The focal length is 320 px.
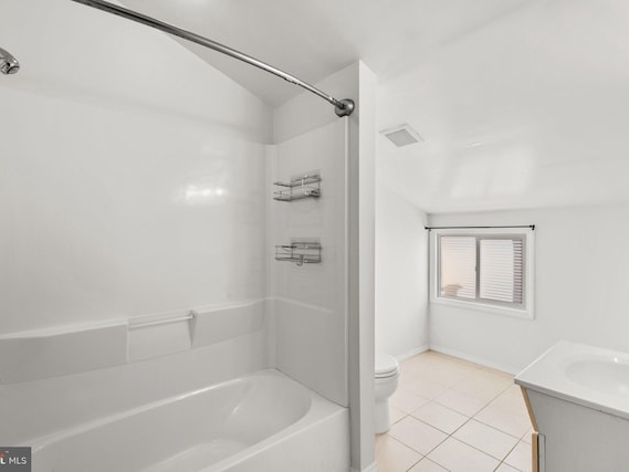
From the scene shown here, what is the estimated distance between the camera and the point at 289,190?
7.06ft

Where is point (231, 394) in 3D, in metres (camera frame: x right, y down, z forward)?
(-0.53, 1.01, 2.02)

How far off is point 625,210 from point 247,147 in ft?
10.1

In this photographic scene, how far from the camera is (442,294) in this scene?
3882mm

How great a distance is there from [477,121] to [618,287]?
6.65 ft

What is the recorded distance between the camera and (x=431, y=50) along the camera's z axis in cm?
154

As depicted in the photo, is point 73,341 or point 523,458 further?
point 523,458

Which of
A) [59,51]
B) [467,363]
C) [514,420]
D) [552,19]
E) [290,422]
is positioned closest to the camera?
[552,19]

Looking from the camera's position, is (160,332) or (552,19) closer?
(552,19)

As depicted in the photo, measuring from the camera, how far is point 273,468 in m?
1.39

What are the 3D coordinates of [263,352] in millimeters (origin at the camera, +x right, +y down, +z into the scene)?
(-363, 824, 2244)

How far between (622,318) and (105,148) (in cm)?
391

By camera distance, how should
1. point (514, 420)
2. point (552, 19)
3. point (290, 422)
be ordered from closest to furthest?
1. point (552, 19)
2. point (290, 422)
3. point (514, 420)

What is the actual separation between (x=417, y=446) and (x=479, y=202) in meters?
2.22

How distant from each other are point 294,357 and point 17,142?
1.83 metres

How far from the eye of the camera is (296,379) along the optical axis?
2.04 meters

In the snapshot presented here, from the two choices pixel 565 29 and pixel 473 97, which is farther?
pixel 473 97

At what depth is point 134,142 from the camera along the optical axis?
1703 mm

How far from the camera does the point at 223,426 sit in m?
1.94

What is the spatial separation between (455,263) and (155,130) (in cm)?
343

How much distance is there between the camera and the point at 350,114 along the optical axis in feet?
5.59

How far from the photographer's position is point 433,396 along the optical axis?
2800 mm

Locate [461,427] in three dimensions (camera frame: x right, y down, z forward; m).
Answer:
(1.07, 1.40, 2.34)
